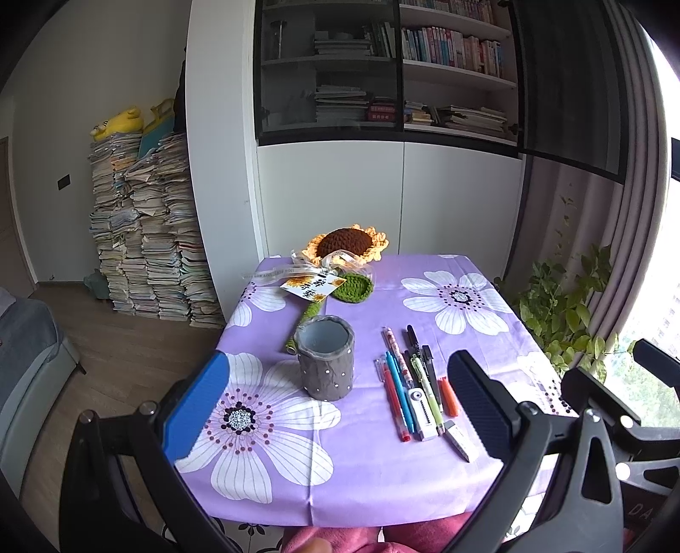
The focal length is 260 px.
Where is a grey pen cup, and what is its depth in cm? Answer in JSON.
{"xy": [324, 338], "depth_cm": 32.0}
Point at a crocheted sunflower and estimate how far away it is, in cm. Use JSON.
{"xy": [364, 243], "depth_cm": 62.1}
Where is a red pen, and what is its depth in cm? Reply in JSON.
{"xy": [390, 389], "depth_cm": 33.2}
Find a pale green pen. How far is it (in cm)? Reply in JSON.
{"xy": [416, 363], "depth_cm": 35.9}
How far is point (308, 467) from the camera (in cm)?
23.9
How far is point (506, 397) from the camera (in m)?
0.069
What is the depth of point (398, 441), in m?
0.267
